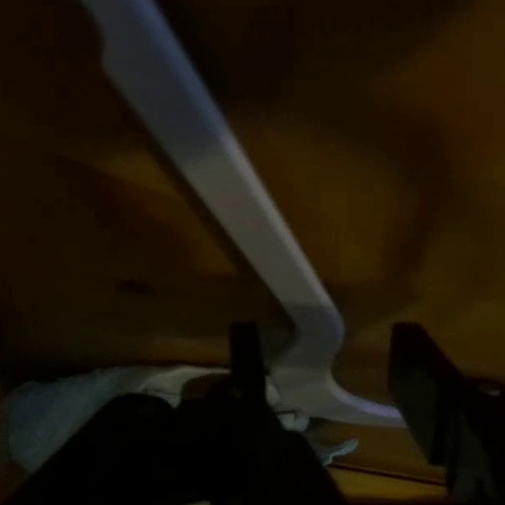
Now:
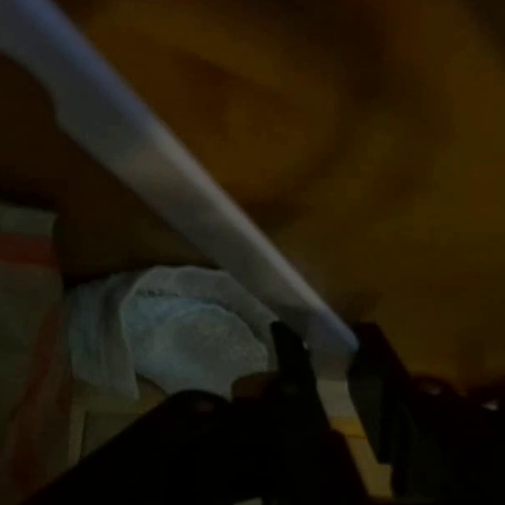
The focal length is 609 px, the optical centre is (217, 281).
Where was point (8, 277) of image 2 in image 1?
out of view
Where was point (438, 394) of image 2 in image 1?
on the gripper
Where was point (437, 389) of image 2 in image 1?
on the gripper
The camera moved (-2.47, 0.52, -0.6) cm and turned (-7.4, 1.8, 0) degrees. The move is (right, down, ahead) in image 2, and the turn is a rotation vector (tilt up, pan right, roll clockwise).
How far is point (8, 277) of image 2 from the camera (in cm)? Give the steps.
Same point in image 1: out of view, so can't triangulate
Depth by eye ≈ 17.0 cm
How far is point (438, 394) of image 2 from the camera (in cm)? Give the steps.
Same point in image 1: it moves with the camera, so can't triangulate
Depth by eye ≈ 12.5 cm
